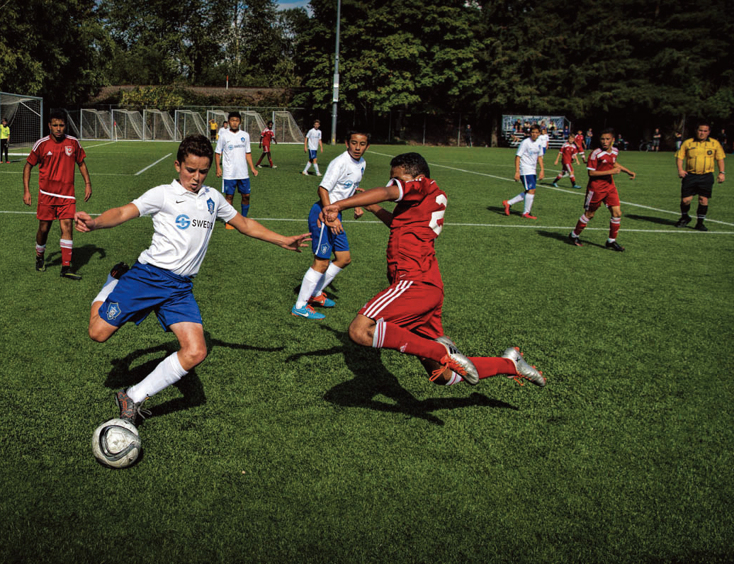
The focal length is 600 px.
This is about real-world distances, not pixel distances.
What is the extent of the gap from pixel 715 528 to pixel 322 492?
93.7 inches

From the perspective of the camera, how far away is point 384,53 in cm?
5444

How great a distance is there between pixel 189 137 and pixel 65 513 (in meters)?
2.60

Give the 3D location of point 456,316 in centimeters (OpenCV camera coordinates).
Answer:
(111, 43, 738)

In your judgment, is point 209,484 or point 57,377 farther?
point 57,377

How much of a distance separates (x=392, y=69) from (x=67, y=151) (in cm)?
5048

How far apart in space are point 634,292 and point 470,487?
6050 millimetres

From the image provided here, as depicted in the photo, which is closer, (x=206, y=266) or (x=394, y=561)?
(x=394, y=561)

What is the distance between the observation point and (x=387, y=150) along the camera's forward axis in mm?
42531

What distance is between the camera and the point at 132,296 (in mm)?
4355

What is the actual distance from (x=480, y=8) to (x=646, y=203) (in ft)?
165

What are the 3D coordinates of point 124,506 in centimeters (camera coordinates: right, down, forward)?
(-145, 134, 356)

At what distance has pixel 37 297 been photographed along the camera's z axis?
295 inches

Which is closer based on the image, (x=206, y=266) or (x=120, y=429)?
(x=120, y=429)

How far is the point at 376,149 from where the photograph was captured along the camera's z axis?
43125 millimetres

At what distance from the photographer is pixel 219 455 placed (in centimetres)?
414

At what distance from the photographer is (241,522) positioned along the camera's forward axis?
3.47 metres

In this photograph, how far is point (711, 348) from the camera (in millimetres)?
6559

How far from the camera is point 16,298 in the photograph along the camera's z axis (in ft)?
24.3

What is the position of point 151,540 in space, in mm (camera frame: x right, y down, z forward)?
(-1189, 1428, 3289)

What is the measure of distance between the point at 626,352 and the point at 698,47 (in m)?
63.1

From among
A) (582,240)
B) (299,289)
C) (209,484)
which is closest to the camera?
(209,484)

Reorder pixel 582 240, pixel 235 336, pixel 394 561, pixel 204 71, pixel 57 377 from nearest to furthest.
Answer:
pixel 394 561
pixel 57 377
pixel 235 336
pixel 582 240
pixel 204 71
